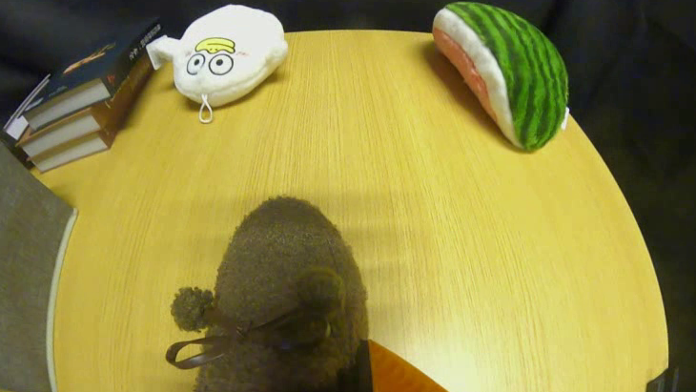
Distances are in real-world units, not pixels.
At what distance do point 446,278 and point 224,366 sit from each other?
19.0 cm

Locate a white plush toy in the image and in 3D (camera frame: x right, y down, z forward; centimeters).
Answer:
(228, 55), at (-14.4, -19.8, 32.6)

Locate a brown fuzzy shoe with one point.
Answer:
(280,266)

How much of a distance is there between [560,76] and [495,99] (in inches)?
3.71

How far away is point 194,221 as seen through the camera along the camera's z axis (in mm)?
279

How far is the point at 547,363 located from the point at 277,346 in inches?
8.94

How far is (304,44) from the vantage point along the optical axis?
505 millimetres

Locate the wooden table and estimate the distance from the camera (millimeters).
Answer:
(497, 245), 255 millimeters

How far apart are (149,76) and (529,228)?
0.646 metres

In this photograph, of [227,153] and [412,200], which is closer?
[412,200]

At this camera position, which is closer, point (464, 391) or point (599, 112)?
point (464, 391)

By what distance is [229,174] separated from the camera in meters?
0.315

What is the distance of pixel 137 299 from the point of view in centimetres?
22.6

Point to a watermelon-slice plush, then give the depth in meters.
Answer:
(509, 71), 0.269 meters

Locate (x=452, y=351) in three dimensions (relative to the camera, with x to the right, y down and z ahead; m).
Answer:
(0.079, 0.133, 0.199)

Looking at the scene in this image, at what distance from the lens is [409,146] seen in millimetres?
332

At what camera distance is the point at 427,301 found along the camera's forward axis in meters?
0.226

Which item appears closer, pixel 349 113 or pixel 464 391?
pixel 464 391

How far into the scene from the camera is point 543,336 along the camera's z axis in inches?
7.82

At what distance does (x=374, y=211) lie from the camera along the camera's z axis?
279 millimetres

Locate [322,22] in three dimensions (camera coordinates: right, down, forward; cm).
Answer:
(-5.8, -45.6, 60.9)
